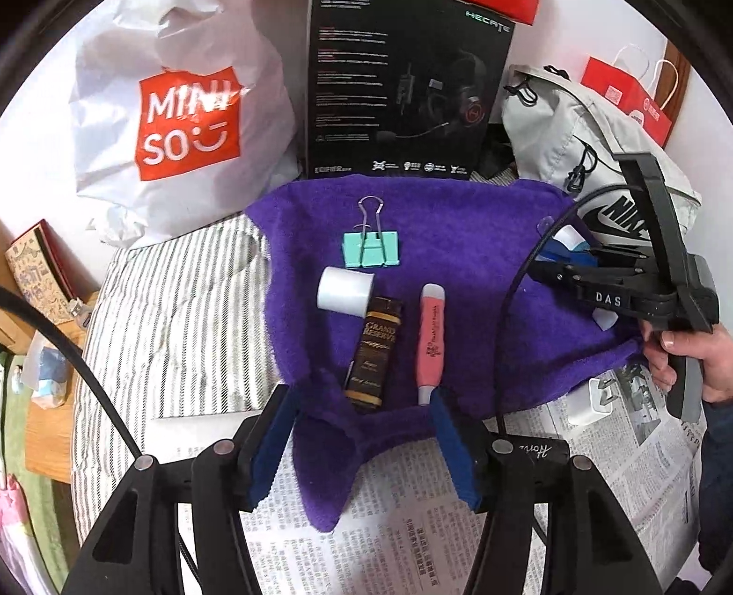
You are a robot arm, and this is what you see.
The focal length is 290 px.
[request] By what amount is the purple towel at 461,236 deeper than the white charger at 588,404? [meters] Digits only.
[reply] 0.116
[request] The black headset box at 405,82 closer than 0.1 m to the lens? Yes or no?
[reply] no
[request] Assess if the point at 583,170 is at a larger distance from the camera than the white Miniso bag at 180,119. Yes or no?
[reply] yes
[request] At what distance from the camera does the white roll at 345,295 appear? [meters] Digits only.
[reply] 0.174
